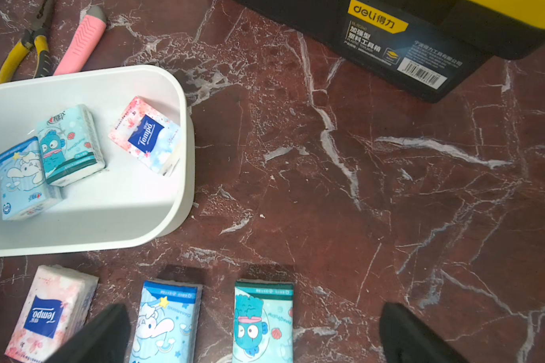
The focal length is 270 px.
| the white storage box at (123, 206) left/right of gripper | left |
| the toolbox at (419, 3) gripper-relative location (inches; use signs: + is left and up and forward) | [-4.8, 3.9, 6.5] |
| the pink packet at (57, 304) lateral side vs the fingertips | left |
| the white storage box at (123, 206) forward separation from fingertips along the gripper's pointing direction (inches) | 7.2 |
| depth reading for the pink packet at (57, 304) (inches) | 9.9 |
